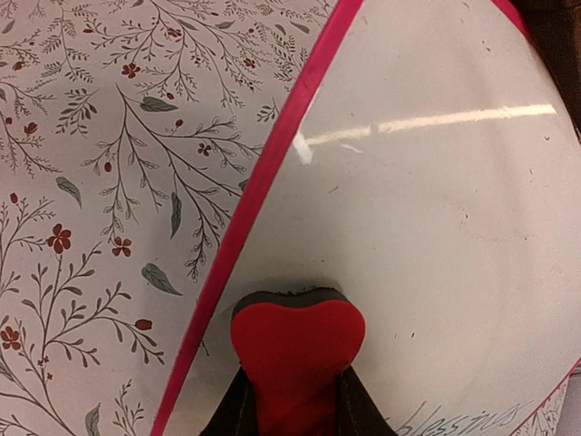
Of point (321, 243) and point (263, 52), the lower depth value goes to point (321, 243).
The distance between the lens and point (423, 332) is 115 millimetres.
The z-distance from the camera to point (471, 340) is 125 millimetres.
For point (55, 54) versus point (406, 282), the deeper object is point (55, 54).
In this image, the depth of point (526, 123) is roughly 88 millimetres.
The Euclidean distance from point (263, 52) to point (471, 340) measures 338 millimetres.
